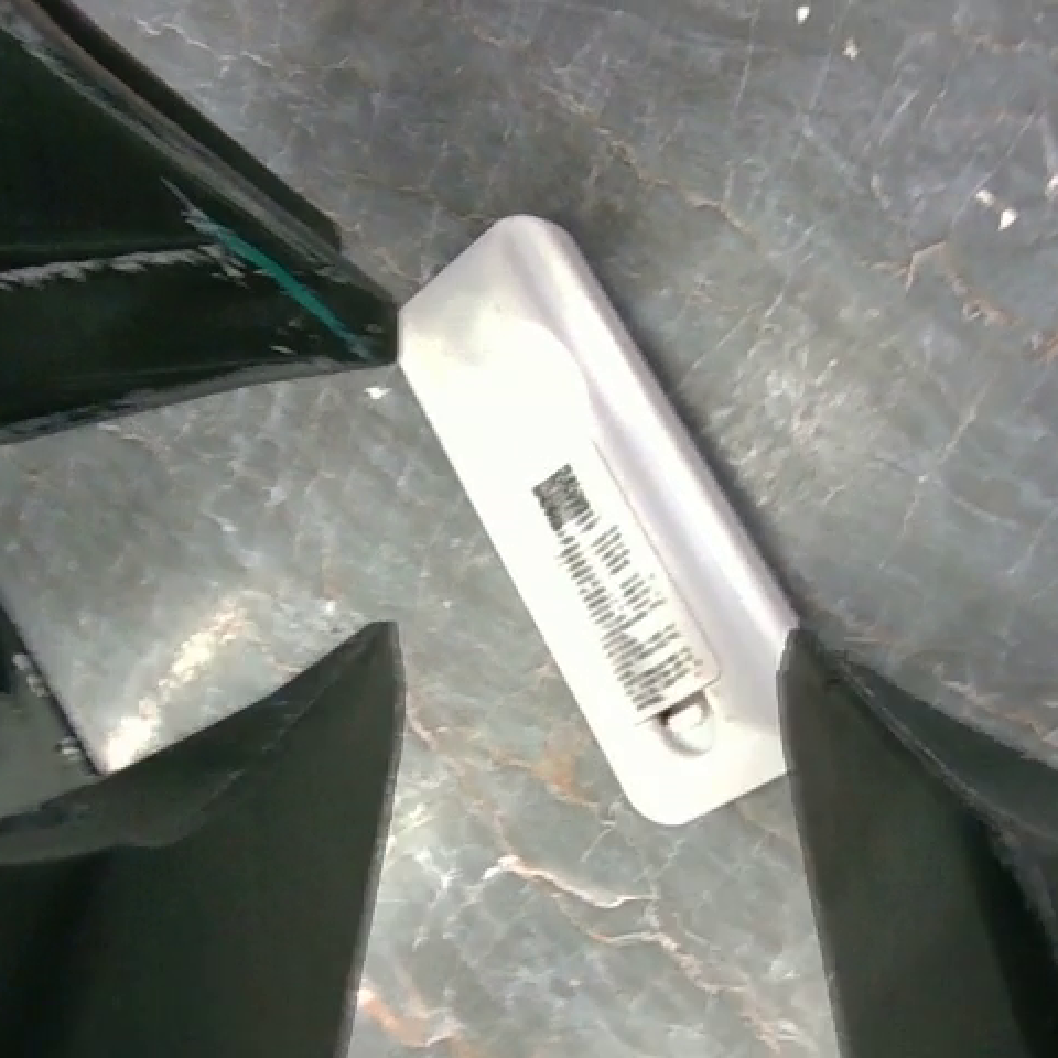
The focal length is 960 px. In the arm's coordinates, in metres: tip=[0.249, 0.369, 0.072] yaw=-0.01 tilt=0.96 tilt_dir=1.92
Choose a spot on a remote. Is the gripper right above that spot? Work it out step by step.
Remote: at (598, 554)
Going straight down, the gripper lands at: (688, 616)
Gap right in the picture ≈ -0.019 m
Gap up in the picture ≈ 0.012 m
Picture right, in the arm's axes = (cos(yaw), sin(yaw)) = (cos(-0.01), sin(-0.01)) = (1.000, -0.010)
Picture up, in the arm's axes = (-sin(yaw), cos(yaw)) = (0.010, 1.000)
Move = gap right × picture right + gap up × picture up = -0.019 × (1.000, -0.010) + 0.012 × (0.010, 1.000) = (-0.019, 0.012) m
Target = tip + move = (0.249, 0.369) + (-0.019, 0.012) = (0.230, 0.381) m
Length of the move = √((-0.019)² + 0.012²) = 0.022 m
Lined up (within 0.02 m)? 0.022 ≥ 0.02, so no
